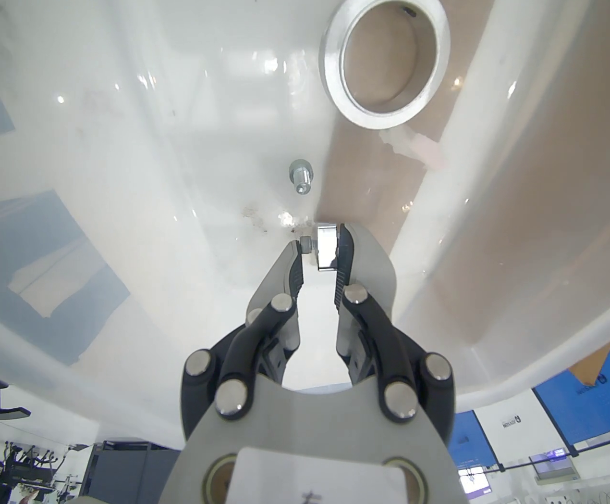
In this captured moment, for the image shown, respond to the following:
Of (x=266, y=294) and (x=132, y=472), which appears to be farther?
(x=132, y=472)

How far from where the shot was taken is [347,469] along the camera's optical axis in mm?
47

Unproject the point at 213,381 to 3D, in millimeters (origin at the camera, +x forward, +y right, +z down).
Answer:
(71, -27, 39)

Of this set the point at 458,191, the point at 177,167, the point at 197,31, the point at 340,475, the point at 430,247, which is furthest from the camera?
the point at 430,247

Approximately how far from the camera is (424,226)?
16.3 cm

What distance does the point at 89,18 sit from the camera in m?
0.070

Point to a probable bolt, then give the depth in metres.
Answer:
(325, 252), 0.127 metres

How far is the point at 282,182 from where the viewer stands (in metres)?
0.127

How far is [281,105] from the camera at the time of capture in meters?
0.101

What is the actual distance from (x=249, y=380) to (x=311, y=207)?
0.101 metres

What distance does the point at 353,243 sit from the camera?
111 millimetres

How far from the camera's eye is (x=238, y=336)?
0.255ft

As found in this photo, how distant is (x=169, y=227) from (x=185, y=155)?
0.161 ft

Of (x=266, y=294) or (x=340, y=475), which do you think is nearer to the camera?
(x=340, y=475)

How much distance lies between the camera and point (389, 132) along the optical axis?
4.47 inches

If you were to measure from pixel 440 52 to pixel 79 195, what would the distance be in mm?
187

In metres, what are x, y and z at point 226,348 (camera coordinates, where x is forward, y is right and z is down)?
(0.081, -0.026, 0.033)

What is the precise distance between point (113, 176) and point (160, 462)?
4596 mm
